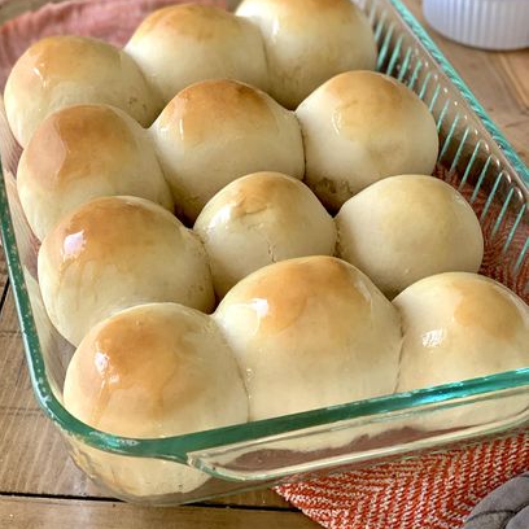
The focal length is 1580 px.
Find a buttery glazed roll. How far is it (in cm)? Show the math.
Pixel: (152, 392)
Edges: (116, 493), (180, 306)
Span in the image = √((180 - 116)² + (493 - 306)²) = 198 px
Physical span ≈ 7.3 cm
Distance from the camera = focal length · physical span / span in the image = 1580 · 7.3 / 198 = 58.3 cm
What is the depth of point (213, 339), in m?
0.601
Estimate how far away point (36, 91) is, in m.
0.747
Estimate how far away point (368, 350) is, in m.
0.598
